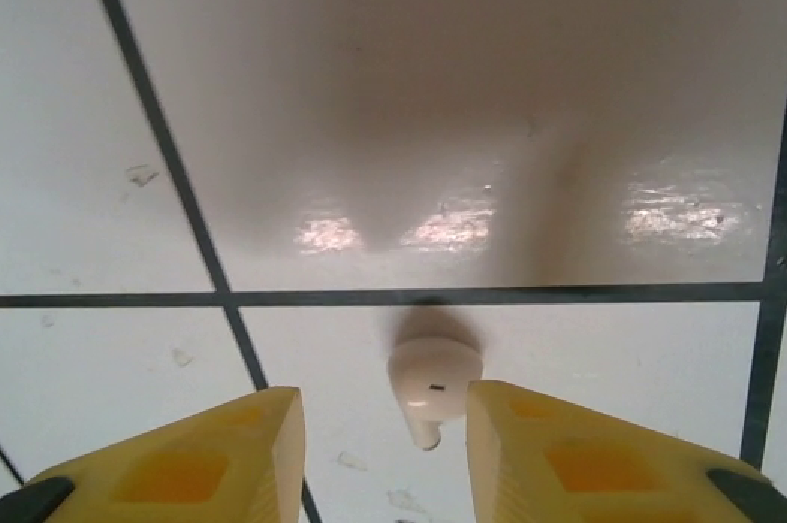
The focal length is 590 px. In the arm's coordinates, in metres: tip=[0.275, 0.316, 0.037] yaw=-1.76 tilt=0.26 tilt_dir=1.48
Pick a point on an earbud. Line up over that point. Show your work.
Earbud: pixel (433, 371)
Spot straight below the gripper: (414, 316)
Error right in the picture ≈ 0.005 m
Error up in the picture ≈ -0.005 m
Picture right, in the arm's axes = (cos(yaw), sin(yaw)) = (cos(-1.76), sin(-1.76)) = (-0.188, -0.982)
Picture up, in the arm's axes = (-sin(yaw), cos(yaw)) = (0.982, -0.188)
Move = error right × picture right + error up × picture up = 0.005 × (-0.188, -0.982) + (-0.005) × (0.982, -0.188) = (-0.006, -0.004) m
New position = tip + move = (0.275, 0.316) + (-0.006, -0.004) = (0.269, 0.312) m
Length of the move = √((-0.006)² + (-0.004)²) = 0.007 m
Lined up before the move (within 0.02 m)? 0.007 < 0.02, so yes
